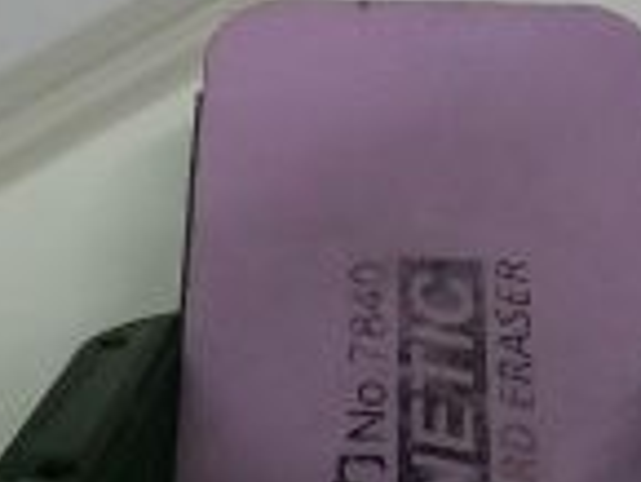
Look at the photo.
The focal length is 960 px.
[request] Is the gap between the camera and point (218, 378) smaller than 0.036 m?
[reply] nope
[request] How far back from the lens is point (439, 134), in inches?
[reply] ~3.7 in
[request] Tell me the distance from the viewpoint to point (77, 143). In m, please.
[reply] ~0.146 m
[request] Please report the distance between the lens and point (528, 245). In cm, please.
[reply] ~9.0 cm
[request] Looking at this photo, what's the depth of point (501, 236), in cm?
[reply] ~9.0 cm
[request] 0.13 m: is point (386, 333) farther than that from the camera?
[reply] nope
